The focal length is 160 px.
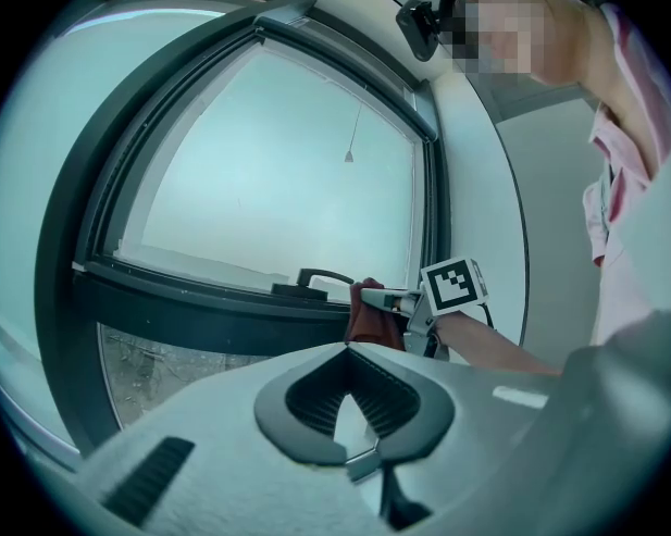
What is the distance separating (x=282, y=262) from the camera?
1.118ft

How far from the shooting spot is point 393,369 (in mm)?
73

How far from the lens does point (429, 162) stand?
1.818ft

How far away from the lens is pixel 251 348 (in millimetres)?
247

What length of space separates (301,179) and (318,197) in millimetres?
57

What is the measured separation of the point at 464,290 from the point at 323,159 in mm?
430

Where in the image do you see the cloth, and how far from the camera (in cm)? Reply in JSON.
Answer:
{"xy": [374, 322], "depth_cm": 26.7}

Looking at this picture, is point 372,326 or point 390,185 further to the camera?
point 390,185

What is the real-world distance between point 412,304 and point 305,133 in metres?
0.475

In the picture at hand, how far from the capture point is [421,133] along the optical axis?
0.528 metres

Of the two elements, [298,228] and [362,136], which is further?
[362,136]

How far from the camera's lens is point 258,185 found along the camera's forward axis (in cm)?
31.3

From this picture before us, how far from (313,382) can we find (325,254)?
0.330 metres

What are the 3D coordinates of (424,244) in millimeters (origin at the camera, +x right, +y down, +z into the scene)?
(309, -83, 524)

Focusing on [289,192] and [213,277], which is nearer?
[213,277]

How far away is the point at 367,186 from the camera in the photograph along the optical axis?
18.20 inches

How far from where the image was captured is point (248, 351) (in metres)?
0.245

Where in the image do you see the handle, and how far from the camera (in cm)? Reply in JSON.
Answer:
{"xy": [305, 276], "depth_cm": 33.1}

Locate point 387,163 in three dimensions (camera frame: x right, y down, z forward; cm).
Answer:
(18.5, -37.6, 51.5)
